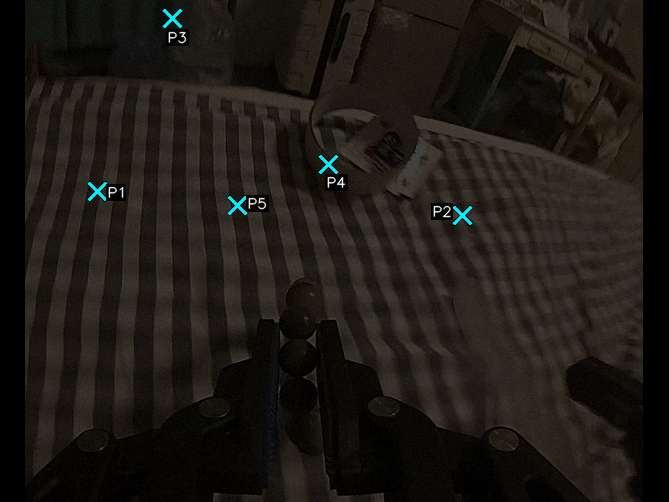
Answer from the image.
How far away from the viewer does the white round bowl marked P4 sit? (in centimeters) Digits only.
27.8

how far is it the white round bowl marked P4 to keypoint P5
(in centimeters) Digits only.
7.1

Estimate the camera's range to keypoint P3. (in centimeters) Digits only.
151.3

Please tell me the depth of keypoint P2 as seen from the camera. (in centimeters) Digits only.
31.7

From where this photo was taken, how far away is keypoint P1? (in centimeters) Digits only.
22.9

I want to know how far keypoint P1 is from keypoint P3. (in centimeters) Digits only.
177.3

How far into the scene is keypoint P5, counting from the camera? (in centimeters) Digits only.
26.2

